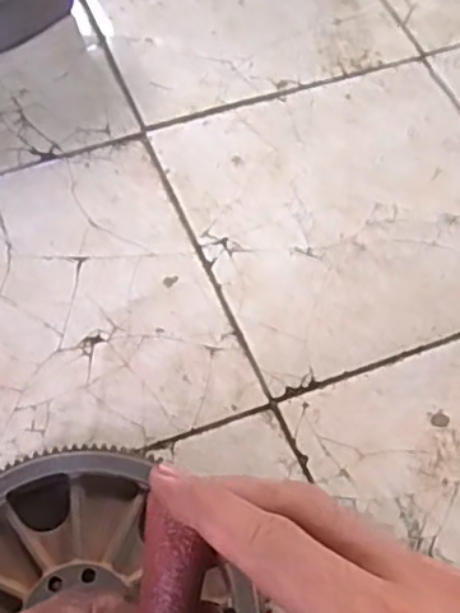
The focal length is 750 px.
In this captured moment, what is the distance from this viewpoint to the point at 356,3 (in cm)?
110.5

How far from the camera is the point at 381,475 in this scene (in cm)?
74.6

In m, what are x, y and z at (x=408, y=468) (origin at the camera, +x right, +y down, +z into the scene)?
(0.178, 0.163, 0.750)

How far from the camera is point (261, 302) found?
84.0cm

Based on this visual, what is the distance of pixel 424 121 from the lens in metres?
1.00

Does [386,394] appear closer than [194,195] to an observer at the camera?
Yes

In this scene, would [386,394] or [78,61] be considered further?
[78,61]

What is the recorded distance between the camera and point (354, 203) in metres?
0.93

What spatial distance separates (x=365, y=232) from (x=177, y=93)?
308mm

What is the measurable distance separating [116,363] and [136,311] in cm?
6.9

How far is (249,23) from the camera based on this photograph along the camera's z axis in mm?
1073

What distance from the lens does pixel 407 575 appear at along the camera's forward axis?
0.632ft

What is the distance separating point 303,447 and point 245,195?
1.066ft

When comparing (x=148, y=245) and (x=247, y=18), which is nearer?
(x=148, y=245)

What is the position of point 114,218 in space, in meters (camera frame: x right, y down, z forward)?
(-0.138, -0.103, 0.898)

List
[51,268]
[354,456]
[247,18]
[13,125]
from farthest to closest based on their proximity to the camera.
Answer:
[247,18] > [13,125] > [51,268] > [354,456]

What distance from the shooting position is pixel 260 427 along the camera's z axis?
0.77 meters

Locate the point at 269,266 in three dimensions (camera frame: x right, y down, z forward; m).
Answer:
(0.044, -0.044, 0.867)

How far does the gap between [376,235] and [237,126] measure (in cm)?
23.2

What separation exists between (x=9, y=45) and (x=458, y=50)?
60.3 cm

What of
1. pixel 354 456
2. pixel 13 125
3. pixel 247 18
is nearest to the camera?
pixel 354 456

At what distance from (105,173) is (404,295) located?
387mm

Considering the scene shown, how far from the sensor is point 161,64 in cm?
101.8
